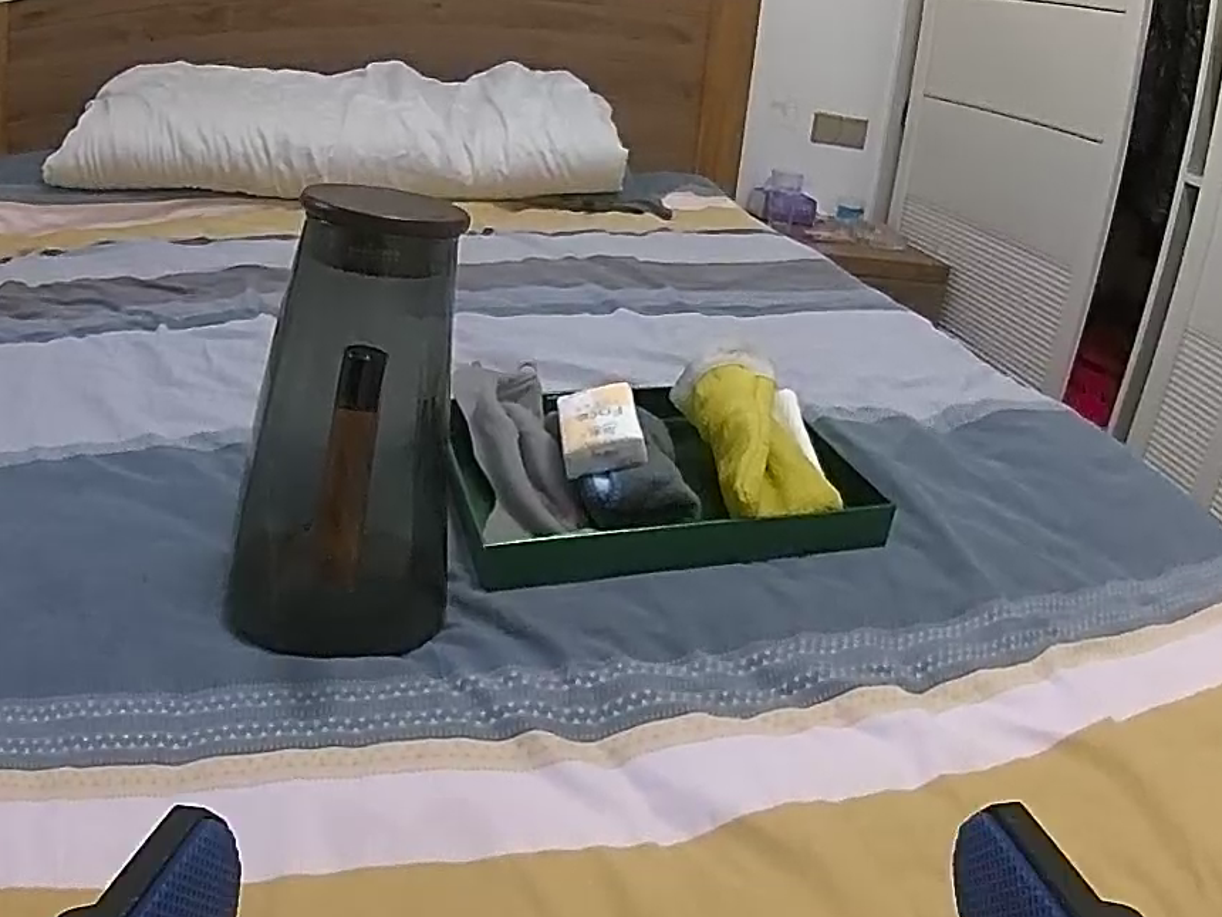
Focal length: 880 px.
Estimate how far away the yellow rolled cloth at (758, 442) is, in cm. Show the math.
Physical size ≈ 8.0 cm
Endpoints: (713, 463), (804, 421)
Apparent size = √((804 - 713)² + (463 - 421)²) = 100 px
Distance = focal length × physical size / apparent size = 880 × 8.0 / 100 = 70.4 cm
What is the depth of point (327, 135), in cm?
139.1
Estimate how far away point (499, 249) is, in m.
1.229
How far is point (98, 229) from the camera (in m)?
1.247
